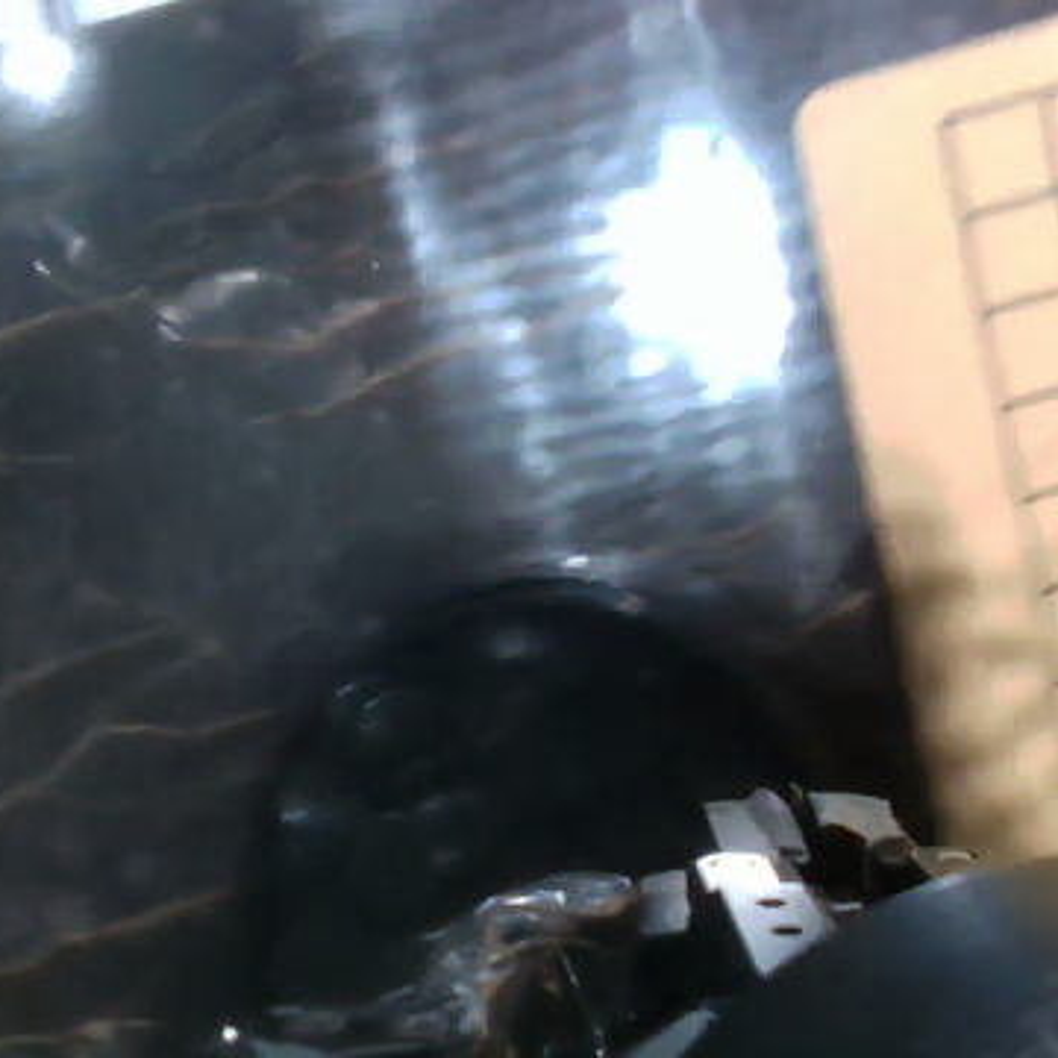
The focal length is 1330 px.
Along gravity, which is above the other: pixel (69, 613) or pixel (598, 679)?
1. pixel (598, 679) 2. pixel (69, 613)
1. pixel (598, 679)
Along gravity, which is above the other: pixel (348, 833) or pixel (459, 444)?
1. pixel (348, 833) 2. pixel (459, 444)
1. pixel (348, 833)
